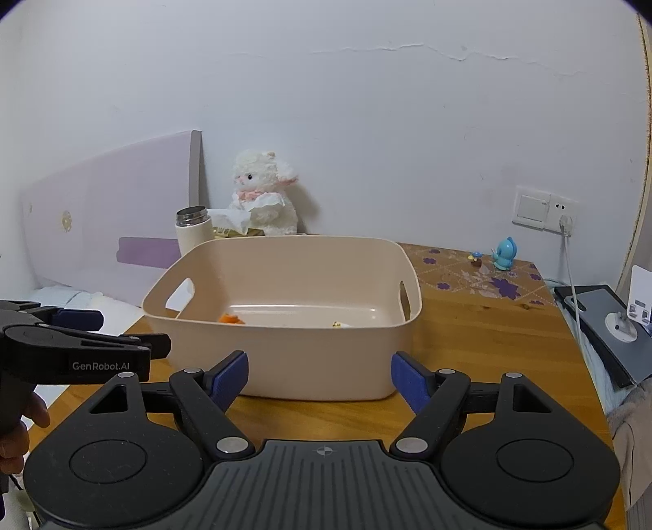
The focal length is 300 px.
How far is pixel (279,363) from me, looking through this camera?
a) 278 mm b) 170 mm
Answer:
a)
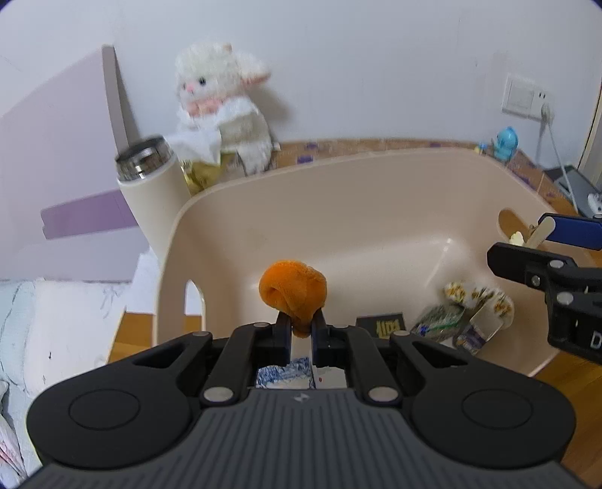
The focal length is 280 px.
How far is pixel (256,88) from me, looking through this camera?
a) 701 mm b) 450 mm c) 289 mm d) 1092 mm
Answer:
b)
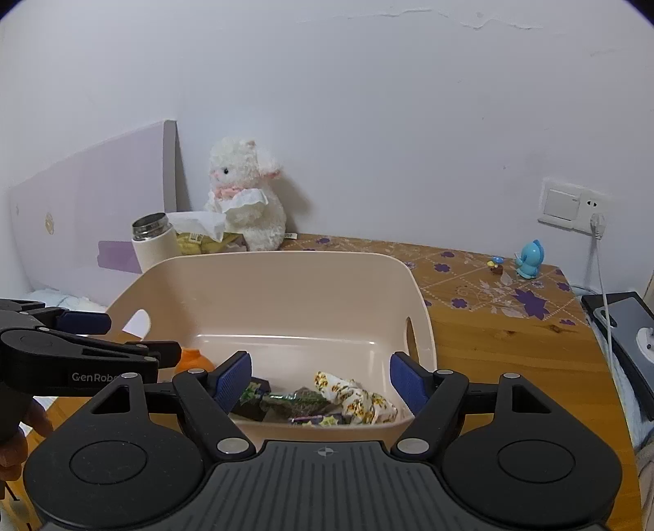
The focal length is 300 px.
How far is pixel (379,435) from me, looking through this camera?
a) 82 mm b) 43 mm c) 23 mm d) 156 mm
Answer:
d)
